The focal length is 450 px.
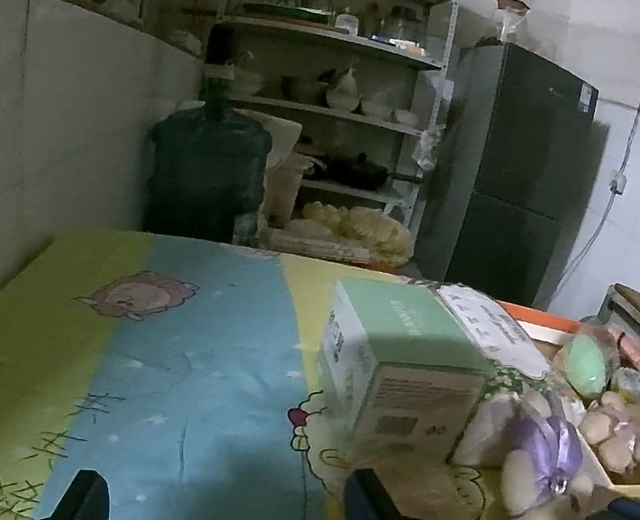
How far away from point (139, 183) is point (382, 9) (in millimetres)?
1811

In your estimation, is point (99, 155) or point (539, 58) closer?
point (99, 155)

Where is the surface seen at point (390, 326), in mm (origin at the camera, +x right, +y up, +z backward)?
(36, -33, -224)

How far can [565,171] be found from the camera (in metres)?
1.95

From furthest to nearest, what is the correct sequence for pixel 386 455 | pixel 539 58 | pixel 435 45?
pixel 435 45, pixel 539 58, pixel 386 455

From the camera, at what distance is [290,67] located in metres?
2.03

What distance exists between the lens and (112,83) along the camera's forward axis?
58.6 centimetres

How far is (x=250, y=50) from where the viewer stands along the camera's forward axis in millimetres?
1975

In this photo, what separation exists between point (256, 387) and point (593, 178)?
92.11 inches

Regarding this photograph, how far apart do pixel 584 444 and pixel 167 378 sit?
0.26 m

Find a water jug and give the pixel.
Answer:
[209,166]

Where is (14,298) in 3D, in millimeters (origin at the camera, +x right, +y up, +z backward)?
(-235, -20, -287)

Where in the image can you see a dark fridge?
(518,166)

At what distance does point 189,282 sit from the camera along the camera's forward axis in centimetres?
36.5

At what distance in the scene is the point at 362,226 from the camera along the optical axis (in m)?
1.35

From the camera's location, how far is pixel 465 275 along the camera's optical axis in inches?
82.80

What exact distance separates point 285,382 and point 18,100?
0.33 m

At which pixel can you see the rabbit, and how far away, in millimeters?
[543,449], 183 millimeters

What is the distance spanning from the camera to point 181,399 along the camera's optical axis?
231 mm

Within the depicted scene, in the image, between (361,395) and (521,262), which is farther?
(521,262)
